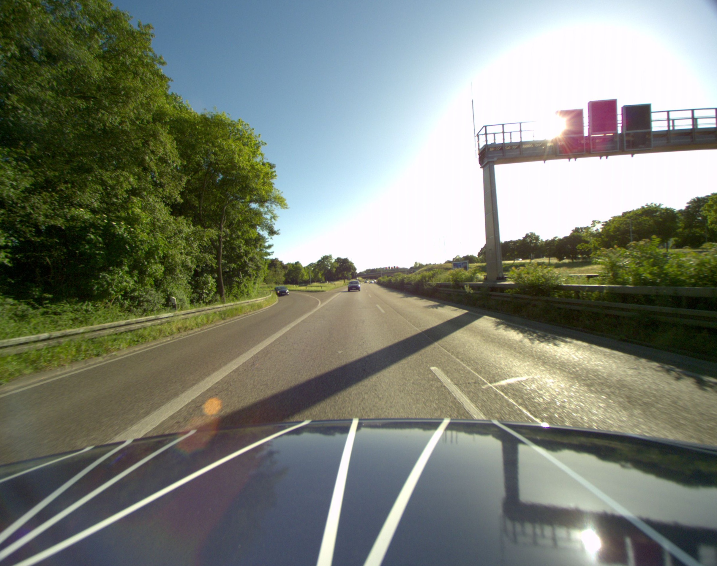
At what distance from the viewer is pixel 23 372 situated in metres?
4.87

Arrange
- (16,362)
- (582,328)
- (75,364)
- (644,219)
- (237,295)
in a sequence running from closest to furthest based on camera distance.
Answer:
(16,362), (75,364), (582,328), (237,295), (644,219)

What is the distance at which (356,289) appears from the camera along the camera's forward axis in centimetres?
3808

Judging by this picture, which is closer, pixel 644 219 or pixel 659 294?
pixel 659 294

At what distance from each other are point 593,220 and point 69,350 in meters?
78.2

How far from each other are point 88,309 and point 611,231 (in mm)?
76786

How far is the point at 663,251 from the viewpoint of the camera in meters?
7.37

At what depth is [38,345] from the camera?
5.29 m

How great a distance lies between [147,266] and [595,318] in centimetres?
1536

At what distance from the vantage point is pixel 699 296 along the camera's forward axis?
519 cm

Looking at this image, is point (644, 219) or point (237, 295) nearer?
point (237, 295)

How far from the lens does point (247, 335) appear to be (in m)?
9.08

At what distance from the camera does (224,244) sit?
2099cm

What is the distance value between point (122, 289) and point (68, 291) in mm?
1399

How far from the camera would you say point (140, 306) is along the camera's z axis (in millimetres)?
11603

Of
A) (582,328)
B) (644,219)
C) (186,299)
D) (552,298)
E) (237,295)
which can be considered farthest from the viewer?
(644,219)

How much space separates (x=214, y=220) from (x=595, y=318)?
2239 cm

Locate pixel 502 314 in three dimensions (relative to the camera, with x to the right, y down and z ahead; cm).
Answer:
(578, 128, 1096)

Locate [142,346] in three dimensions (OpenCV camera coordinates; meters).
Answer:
(-6.06, 1.79, 7.52)

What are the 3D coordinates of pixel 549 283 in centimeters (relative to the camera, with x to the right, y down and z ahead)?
(618, 3, 885)

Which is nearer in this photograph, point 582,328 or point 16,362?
point 16,362

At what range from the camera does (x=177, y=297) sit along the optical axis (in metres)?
13.9

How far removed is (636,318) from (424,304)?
1044 cm
